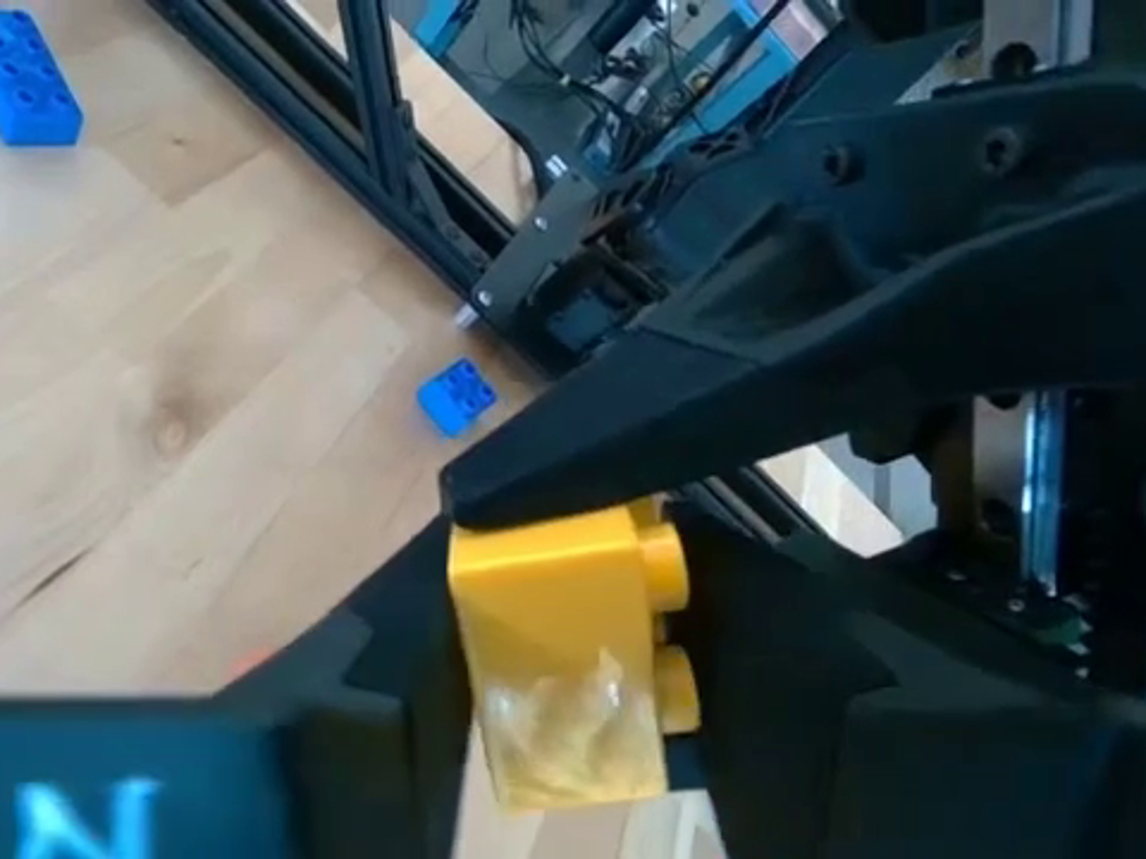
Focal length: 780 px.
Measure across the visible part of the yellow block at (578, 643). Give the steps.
True span ≈ 3.3 cm
Edge pixels: (558, 521), (604, 801)
Span in the image = √((604 − 558)² + (801 − 521)²) = 284 px
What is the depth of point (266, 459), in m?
0.368
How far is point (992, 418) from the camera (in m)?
0.120
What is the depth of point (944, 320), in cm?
8.7
